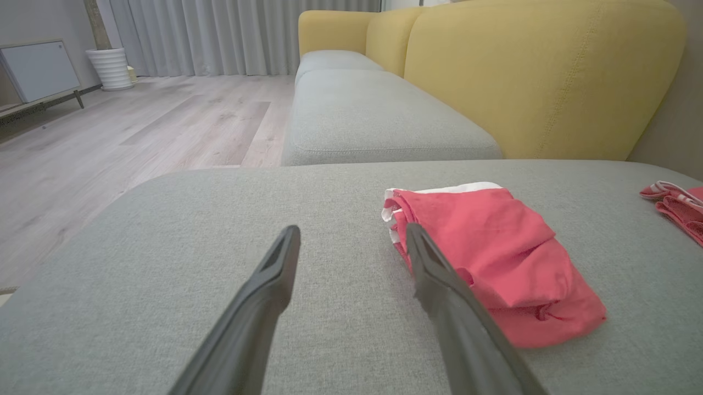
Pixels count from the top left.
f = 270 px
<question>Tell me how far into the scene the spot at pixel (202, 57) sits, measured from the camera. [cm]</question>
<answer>Maybe 322.7 centimeters.</answer>
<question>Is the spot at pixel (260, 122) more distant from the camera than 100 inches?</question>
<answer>No</answer>
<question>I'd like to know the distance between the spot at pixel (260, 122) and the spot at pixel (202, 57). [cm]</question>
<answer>Approximately 224.8 centimeters.</answer>
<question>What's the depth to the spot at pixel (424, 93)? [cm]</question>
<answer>Roughly 103.3 centimeters from the viewpoint.</answer>
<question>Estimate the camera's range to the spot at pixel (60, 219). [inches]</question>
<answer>Looks like 35.7 inches.</answer>
